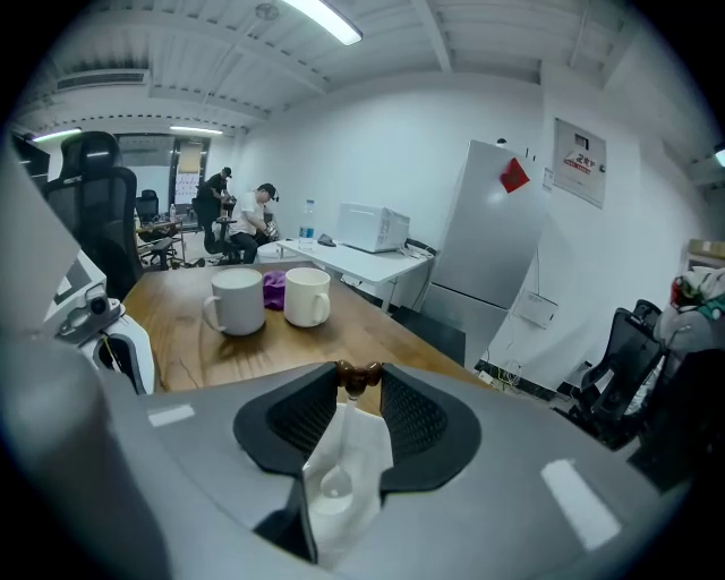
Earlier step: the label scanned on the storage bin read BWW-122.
Q: The spoon at <357, 377> closer than 0.2 feet to the lens? Yes or no?
A: No
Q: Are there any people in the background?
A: Yes, there are
Q: i need the depth for the spot at pixel <327, 204>
Measure in feet. Roughly is fine.
A: The depth at the spot at pixel <327, 204> is 7 feet.
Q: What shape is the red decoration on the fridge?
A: Roughly a diamond
Q: Is the spot at pixel <512, 278> more remote from the camera than the spot at pixel <214, 253>? Yes or no?
A: No
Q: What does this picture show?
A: A gripper holds a spoon-like utensil near a wooden table with two light-coloured mugs and a purple item, in a white room with a fridge, office chairs and two people in the background.
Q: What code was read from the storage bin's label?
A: BWW-122
